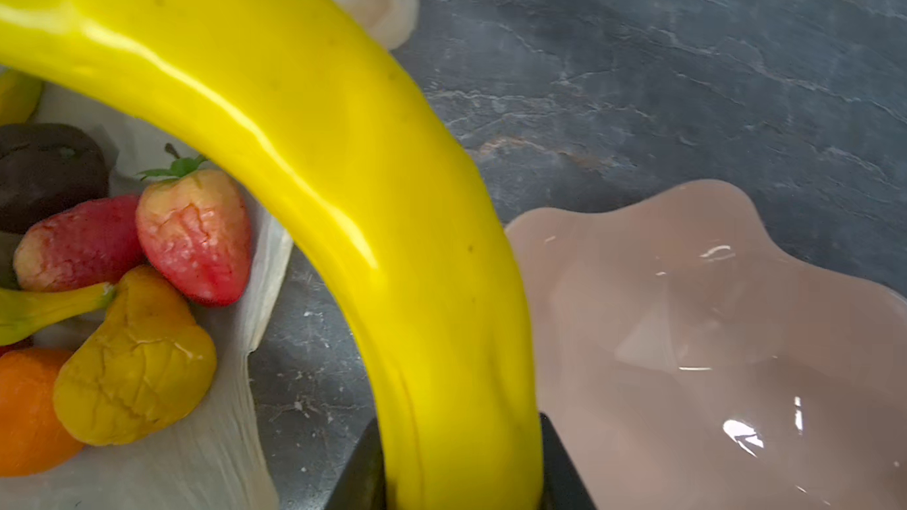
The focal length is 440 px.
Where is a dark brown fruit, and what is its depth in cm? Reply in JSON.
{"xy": [39, 167], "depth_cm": 24.6}
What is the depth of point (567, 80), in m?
0.309
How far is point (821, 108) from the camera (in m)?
0.303
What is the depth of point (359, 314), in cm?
7.0
